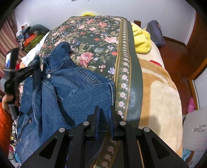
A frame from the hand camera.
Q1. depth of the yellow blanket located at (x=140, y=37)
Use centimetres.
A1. About 26.6 cm.

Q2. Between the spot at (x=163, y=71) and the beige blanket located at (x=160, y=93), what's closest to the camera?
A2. The beige blanket located at (x=160, y=93).

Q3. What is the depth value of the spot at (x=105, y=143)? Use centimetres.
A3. About 12.6 cm.

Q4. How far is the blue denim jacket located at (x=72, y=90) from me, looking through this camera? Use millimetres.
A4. About 164 mm.

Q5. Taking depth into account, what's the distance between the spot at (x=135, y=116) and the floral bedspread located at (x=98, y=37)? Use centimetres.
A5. About 29.9 cm.

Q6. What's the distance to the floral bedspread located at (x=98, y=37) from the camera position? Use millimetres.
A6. About 271 mm.

